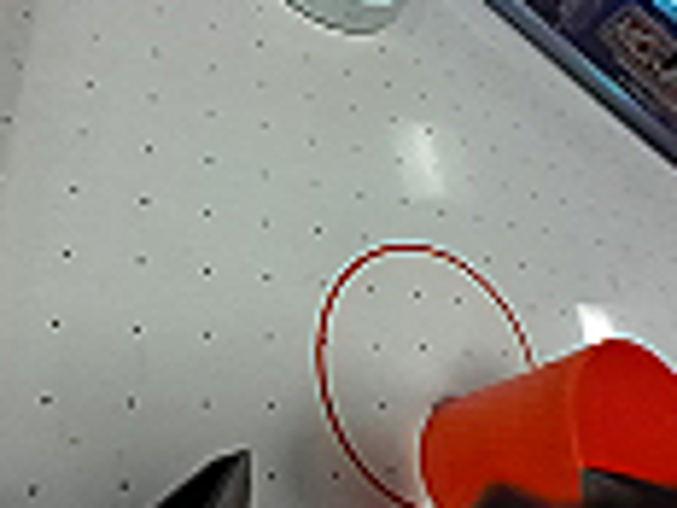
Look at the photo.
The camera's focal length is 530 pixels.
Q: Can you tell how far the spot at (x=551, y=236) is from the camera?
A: approximately 326 millimetres
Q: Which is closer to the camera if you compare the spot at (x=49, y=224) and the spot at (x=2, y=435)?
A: the spot at (x=2, y=435)
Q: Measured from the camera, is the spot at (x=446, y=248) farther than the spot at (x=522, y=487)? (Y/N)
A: Y
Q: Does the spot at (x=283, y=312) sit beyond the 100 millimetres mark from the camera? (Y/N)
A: Y
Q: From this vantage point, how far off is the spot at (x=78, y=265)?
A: approximately 188 millimetres
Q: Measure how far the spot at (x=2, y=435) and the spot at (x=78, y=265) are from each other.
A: approximately 59 millimetres
